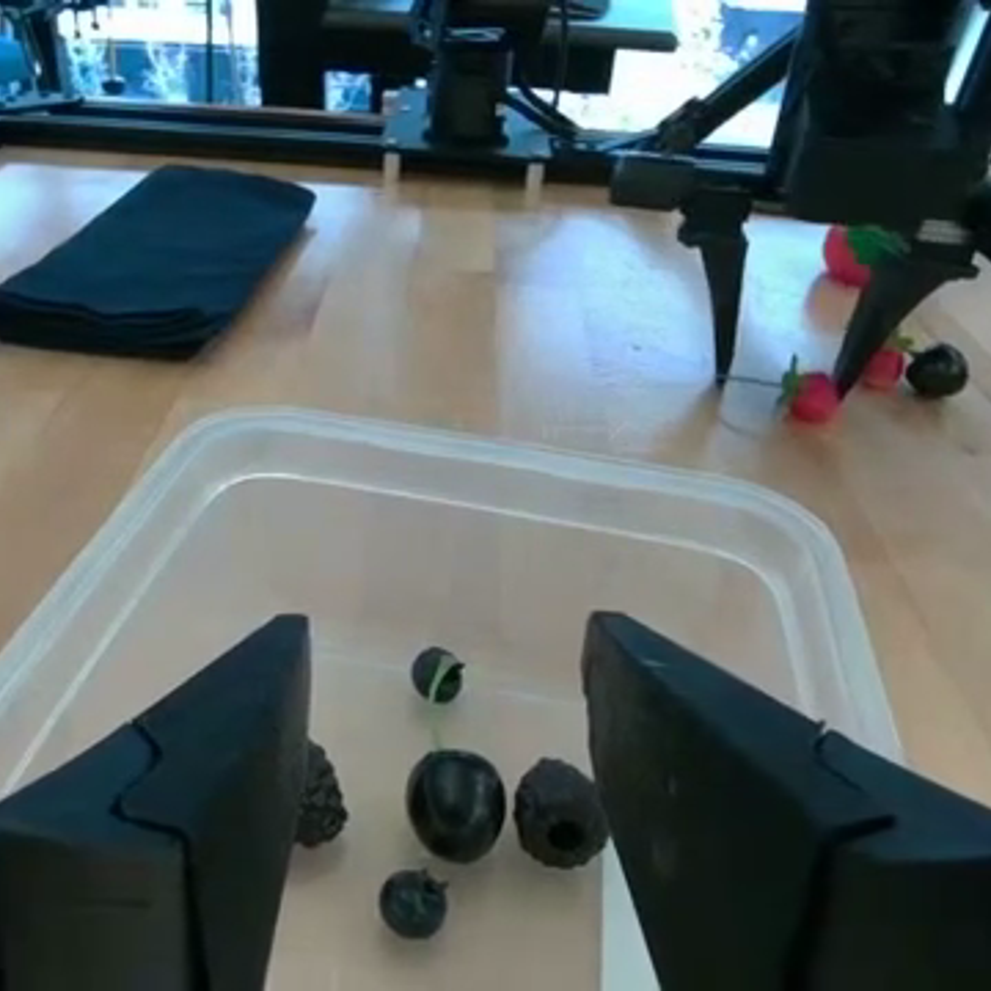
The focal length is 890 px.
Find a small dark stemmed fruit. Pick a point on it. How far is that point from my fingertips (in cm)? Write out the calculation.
Where the fingertips would meet: at (454, 659), depth ≈ 11.0 cm
Small dark stemmed fruit: at (562, 821), depth ≈ 21.8 cm
Forward = object depth − fingertip depth = 21.8 − 11.0 = 10.8 cm
Right of the fingertips ≈ 3.7 cm
Down from the fingertips ≈ 5.9 cm
Total distance = √(forward² + right² + down²) = √(10.8² + 3.7² + 5.9²) = 12.9 cm
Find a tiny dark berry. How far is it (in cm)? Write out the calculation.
Pixel: (323, 813)
Edges: (318, 842), (330, 761)
Apparent size = √((330 − 318)² + (842 − 761)²) = 82 px
Physical size ≈ 2.0 cm
Distance = focal length × physical size ÷ apparent size = 890 × 2.0 ÷ 82 = 21.7 cm
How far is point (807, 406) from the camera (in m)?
0.408
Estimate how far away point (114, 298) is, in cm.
42.9
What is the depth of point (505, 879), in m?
0.218
